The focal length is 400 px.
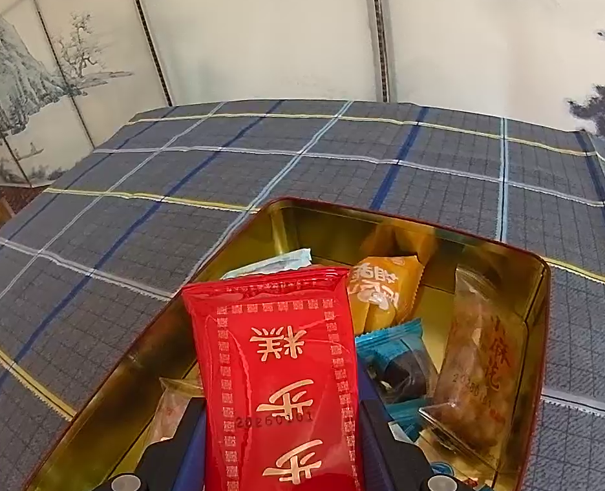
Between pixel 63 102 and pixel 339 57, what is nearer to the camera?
pixel 339 57

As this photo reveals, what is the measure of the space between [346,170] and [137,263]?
0.210m

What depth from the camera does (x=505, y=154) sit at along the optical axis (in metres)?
0.380

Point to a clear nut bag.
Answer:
(474, 378)

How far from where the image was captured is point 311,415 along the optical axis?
0.108 meters

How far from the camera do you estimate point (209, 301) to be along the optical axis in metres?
0.131

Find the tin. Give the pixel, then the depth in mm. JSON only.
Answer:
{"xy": [410, 227], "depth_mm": 227}

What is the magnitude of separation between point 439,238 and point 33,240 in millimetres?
422

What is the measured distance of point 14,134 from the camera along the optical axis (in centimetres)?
124.3

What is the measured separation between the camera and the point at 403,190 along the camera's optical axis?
1.113 feet

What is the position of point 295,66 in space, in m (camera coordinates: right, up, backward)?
(-0.010, 0.338, -0.693)

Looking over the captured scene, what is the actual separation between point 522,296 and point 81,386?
279mm

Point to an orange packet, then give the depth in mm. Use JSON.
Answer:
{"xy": [382, 287], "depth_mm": 204}

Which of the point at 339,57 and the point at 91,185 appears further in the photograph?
the point at 339,57

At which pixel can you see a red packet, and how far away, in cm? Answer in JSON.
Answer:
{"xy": [280, 384], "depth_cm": 11.5}

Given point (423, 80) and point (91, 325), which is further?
point (423, 80)

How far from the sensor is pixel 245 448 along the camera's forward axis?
0.102 meters

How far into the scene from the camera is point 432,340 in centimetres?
21.5

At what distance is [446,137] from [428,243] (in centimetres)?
24.4

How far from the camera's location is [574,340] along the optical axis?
19.7 cm

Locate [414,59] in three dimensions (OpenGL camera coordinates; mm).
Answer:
(188, 316, -598)
